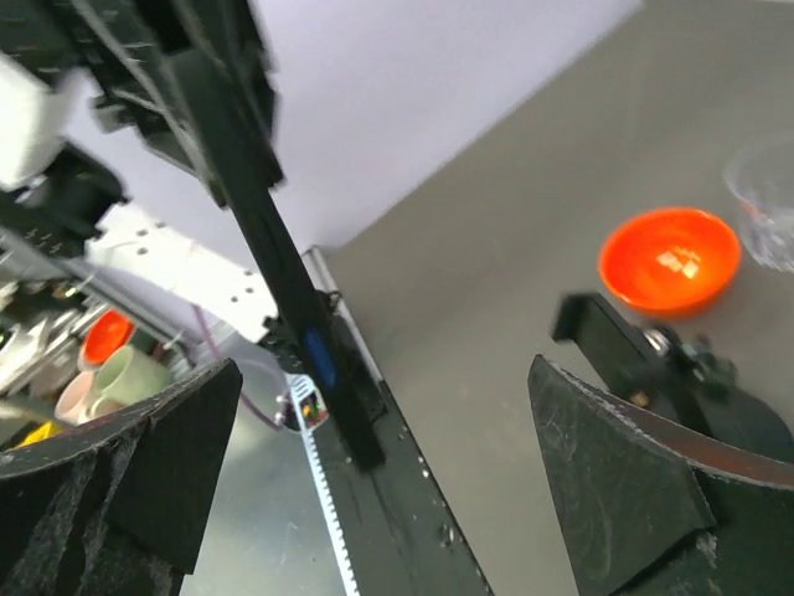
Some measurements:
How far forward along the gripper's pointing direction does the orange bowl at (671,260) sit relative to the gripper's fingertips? 25 centimetres more.
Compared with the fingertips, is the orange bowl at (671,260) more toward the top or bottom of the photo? The orange bowl at (671,260) is closer to the top edge than the fingertips.
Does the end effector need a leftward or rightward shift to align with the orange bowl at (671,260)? Should be right.
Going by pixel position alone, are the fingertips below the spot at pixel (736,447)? No.
